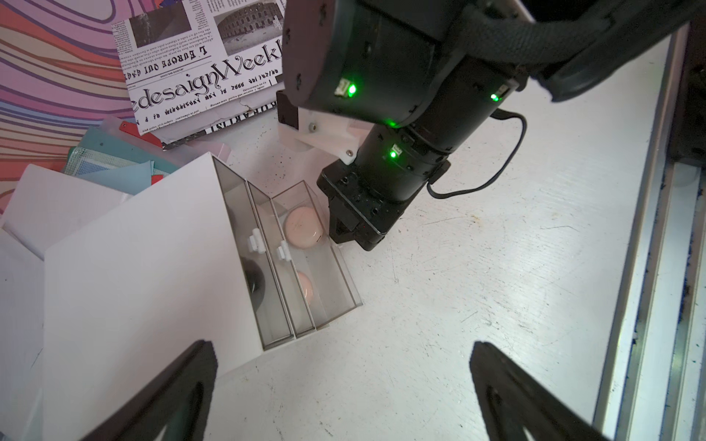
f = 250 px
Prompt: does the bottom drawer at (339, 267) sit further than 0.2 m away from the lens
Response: Yep.

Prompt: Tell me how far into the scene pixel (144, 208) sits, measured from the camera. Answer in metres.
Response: 0.205 m.

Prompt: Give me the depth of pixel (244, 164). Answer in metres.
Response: 0.376 m.

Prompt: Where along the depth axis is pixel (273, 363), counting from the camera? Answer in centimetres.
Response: 28.8 cm.

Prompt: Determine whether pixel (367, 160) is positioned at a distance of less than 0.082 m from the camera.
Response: Nope.

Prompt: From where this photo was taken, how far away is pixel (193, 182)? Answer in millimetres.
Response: 201 mm.

